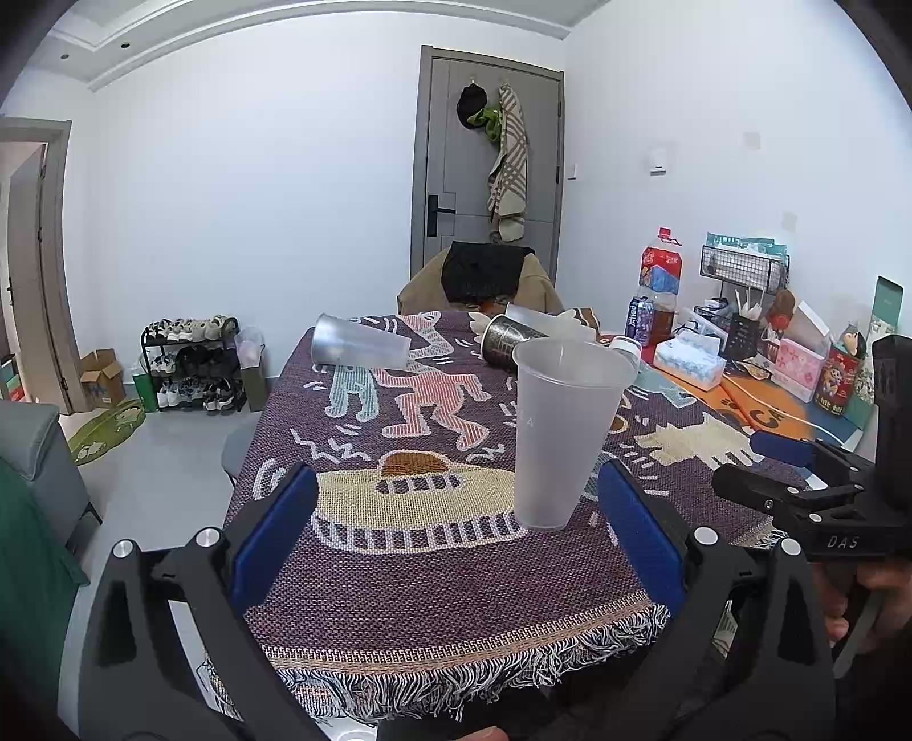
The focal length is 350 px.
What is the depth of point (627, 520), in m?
0.09
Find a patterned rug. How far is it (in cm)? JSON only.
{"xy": [413, 600], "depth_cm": 21.0}
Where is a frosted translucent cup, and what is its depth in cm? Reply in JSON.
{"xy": [549, 420], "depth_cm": 22.5}
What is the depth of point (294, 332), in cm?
189.7
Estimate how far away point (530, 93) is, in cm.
162.1
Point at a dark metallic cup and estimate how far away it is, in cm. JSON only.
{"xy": [505, 333], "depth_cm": 56.8}
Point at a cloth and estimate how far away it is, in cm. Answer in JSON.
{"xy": [511, 166], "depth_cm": 166.6}
